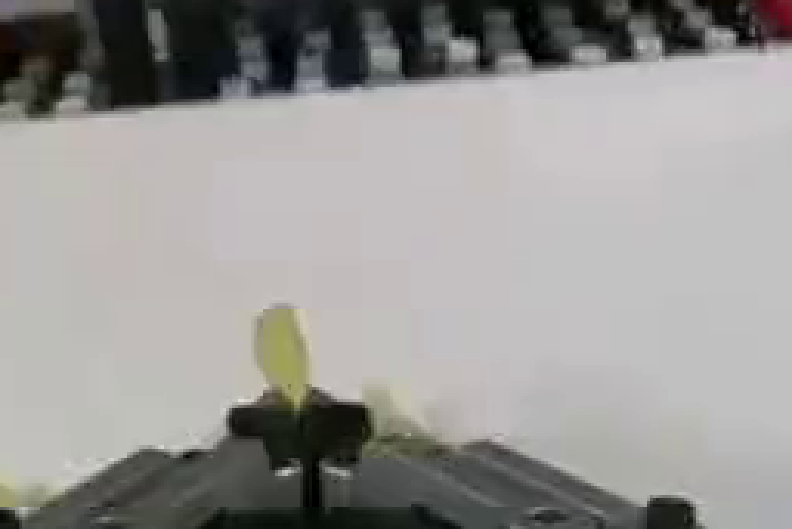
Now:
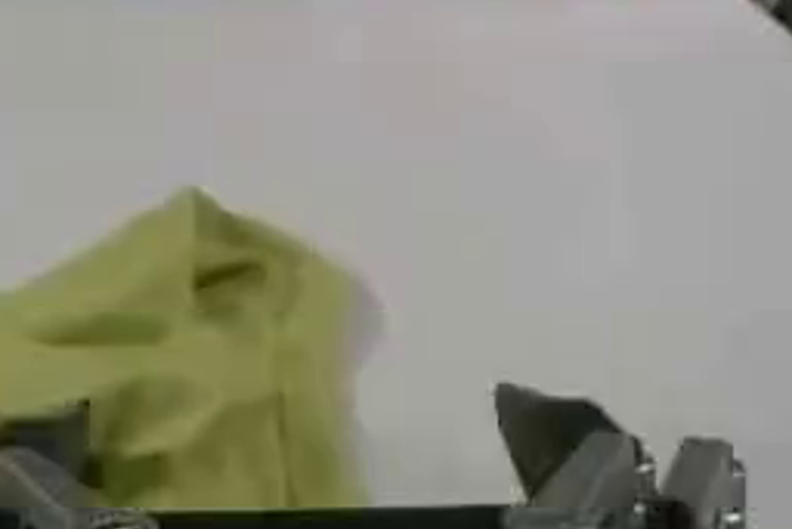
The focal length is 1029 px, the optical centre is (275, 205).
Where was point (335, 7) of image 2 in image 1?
[438, 110]
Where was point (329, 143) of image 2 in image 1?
[458, 303]
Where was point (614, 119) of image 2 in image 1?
out of view
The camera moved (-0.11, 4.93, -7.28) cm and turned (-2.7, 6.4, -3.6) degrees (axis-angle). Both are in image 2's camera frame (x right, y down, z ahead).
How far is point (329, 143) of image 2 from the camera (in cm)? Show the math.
Same point in image 1: (458, 303)
Lens distortion: small
With the camera's turn undone = (458, 303) rotated by (2.7, -6.4, 3.6) degrees = (336, 261)
Shift in y = 261 − 143 = 118 px
Pixels from centre = 261 − 205 = 56 px
Depth = (focal length × move down − pixels from centre × move ahead) / shift = (1029 × 4.93 − 56 × (-7.28)) / 118 = (5072.97 − (-407.68)) / 118 = 5480.65 / 118 = 46.4 cm
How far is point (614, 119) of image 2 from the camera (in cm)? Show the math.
Same point in image 1: out of view, so can't triangulate
Depth by eye ≈ 49.2 cm
